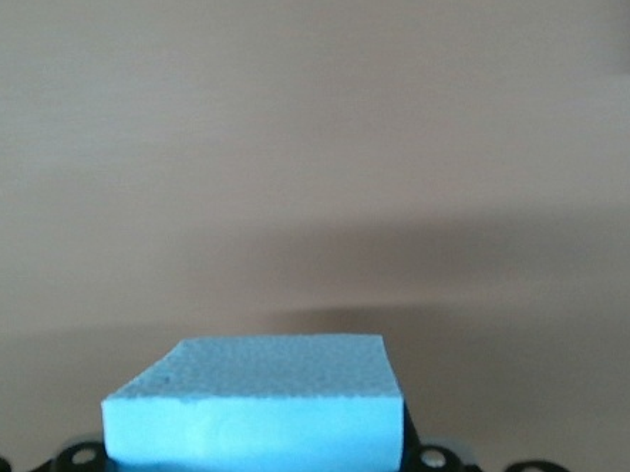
**Question:** As seen in the photo, which lies farther from the camera: point x=606, y=455 or point x=205, y=374?
**Answer:** Point x=606, y=455.

**Question:** Tell me the distance between point x=344, y=316 and point x=458, y=208. Use inches.
**Answer:** 2.9 inches.

**Question:** the depth at point x=344, y=316? Use inches.
**Answer:** 10.2 inches.

**Question:** Please tell me the depth of point x=458, y=208 as seen from the camera. Use inches.
**Answer:** 10.1 inches.

**Question:** Estimate the distance that separates point x=606, y=455 and point x=474, y=6. Use inches.
**Answer:** 8.8 inches.

**Question:** camera to point x=228, y=313 distance pls
Use inches.
**Answer:** 10.2 inches.

